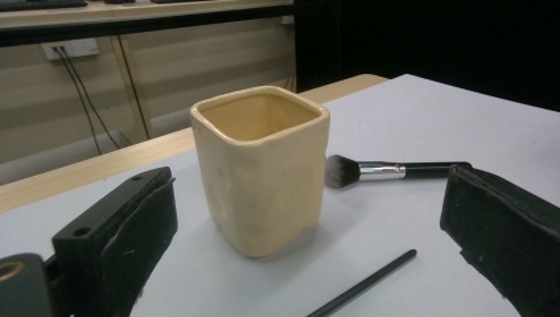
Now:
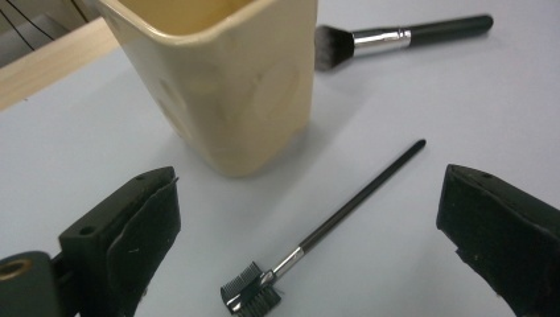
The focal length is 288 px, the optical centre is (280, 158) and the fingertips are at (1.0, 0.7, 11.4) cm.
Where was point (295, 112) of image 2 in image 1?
[307, 210]
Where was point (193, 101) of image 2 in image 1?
[237, 183]
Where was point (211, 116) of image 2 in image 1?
[246, 196]
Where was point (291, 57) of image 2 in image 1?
[307, 166]
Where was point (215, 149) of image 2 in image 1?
[242, 226]
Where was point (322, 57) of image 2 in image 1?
[334, 177]
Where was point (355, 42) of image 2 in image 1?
[361, 170]
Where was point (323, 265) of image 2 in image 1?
out of view
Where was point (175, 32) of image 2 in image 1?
[236, 138]
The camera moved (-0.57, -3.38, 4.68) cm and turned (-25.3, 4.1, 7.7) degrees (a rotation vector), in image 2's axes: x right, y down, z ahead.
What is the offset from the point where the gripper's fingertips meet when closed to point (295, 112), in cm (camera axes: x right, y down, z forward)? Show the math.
In image 1: (307, 210)
Lens distortion: small
Without the rotation = (307, 210) rotated by (25.3, -4.1, -7.7) degrees = (284, 78)
Disparity in y = 78 − 112 = -34 px
Pixels from centre = 78 − 158 = -80 px
Depth = (focal length × move down − pixels from centre × move ahead) / disparity = (288 × (-3.38) − (-80) × 4.68) / (-34) = (-973.44 − (-374.4)) / (-34) = -599.04 / (-34) = 17.6 cm
Right of the camera = (x − centre x) × depth / focal length = (295 − 280) × 17.6 / 288 = 0.9 cm
Down from the camera = (y − centre y) × depth / focal length = (112 − 158) × 17.6 / 288 = -2.8 cm
Offset = (right, down, depth) − fingertips = (0.9, -2.8, 17.6) − (1.0, 0.7, 11.4) = (-0.1, -3.5, 6.2) cm
Between the fingers? no
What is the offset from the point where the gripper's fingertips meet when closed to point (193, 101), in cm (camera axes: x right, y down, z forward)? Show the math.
In image 1: (237, 183)
Lens distortion: small
Without the rotation = (237, 183) rotated by (25.3, -4.1, -7.7) degrees = (207, 59)
Disparity in y = 59 − 101 = -42 px
Pixels from centre = 59 − 158 = -99 px
Depth = (focal length × move down − pixels from centre × move ahead) / disparity = (288 × (-3.38) − (-99) × 4.68) / (-42) = (-973.44 − (-463.32)) / (-42) = -510.12 / (-42) = 12.1 cm
Right of the camera = (x − centre x) × depth / focal length = (193 − 280) × 12.1 / 288 = -3.7 cm
Down from the camera = (y − centre y) × depth / focal length = (101 − 158) × 12.1 / 288 = -2.4 cm
Offset = (right, down, depth) − fingertips = (-3.7, -2.4, 12.1) − (1.0, 0.7, 11.4) = (-4.7, -3.1, 0.7) cm
Between the fingers? no
